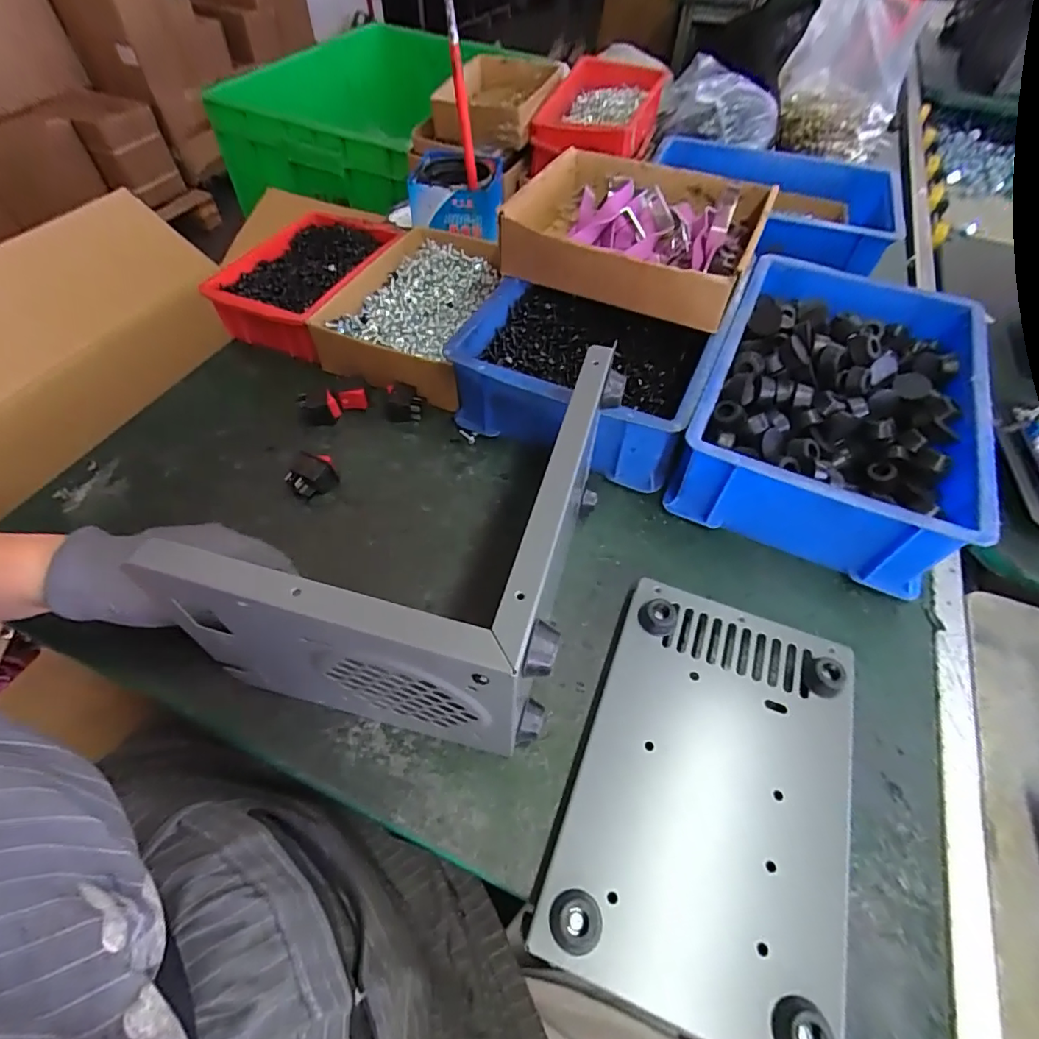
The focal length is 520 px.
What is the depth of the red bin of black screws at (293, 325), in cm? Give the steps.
Edges: (201, 291), (401, 232)
Actual size ≈ 23.1 cm
Apparent size = √((401 - 201)² + (291 - 232)²) = 209 px
Distance = focal length × actual size / apparent size = 520 × 23.1 / 209 = 57.5 cm
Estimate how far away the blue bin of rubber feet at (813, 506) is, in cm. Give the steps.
Edges: (690, 421), (999, 537)
Actual size ≈ 29.0 cm
Apparent size = √((999 - 690)² + (537 - 421)²) = 330 px
Distance = focal length × actual size / apparent size = 520 × 29.0 / 330 = 45.7 cm
